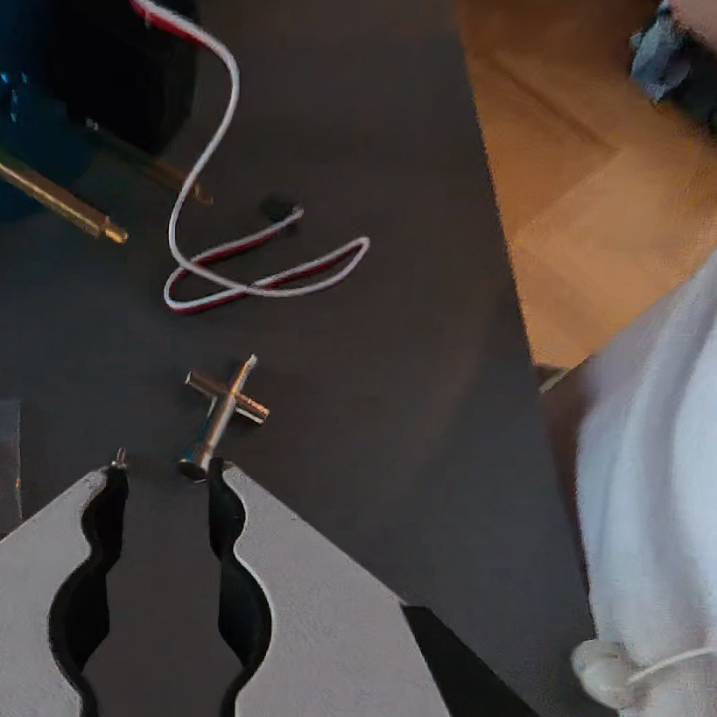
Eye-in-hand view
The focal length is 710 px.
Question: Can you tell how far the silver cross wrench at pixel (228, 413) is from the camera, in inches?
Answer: around 8.0 in

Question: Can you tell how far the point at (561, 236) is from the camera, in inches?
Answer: around 91.1 in

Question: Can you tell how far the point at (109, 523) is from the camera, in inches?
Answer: around 4.6 in

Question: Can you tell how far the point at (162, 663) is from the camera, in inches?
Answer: around 6.2 in

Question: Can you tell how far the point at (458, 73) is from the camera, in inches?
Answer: around 14.6 in

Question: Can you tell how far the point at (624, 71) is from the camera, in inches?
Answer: around 118.2 in

